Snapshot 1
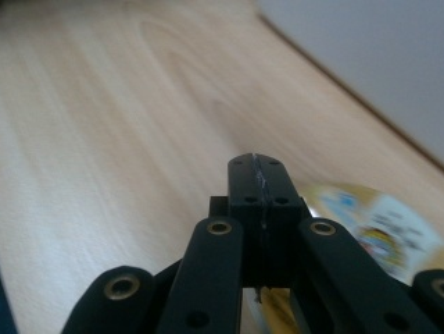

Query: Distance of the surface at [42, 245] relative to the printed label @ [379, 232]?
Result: roughly 0.136 m
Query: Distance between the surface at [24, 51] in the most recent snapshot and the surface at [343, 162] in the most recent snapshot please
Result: roughly 0.205 m
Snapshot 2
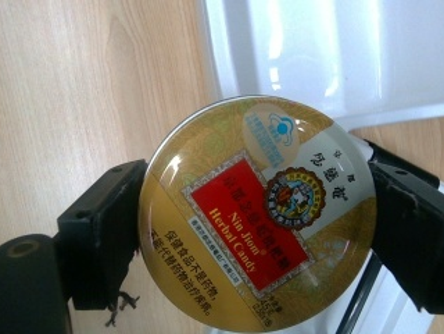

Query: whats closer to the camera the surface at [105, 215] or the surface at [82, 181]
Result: the surface at [105, 215]
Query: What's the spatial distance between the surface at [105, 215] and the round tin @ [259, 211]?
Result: roughly 0.039 m
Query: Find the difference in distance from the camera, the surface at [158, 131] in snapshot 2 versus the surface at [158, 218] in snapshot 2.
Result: roughly 0.163 m
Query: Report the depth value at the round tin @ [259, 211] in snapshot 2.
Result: roughly 0.082 m
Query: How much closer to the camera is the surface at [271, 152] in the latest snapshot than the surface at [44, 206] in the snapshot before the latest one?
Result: 0.061 m
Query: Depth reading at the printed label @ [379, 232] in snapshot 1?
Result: roughly 0.103 m
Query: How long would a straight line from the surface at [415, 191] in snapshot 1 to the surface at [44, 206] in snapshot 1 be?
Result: roughly 0.175 m
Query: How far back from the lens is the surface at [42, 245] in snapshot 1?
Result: roughly 0.132 m
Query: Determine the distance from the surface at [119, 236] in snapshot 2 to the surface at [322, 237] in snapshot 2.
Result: roughly 0.054 m
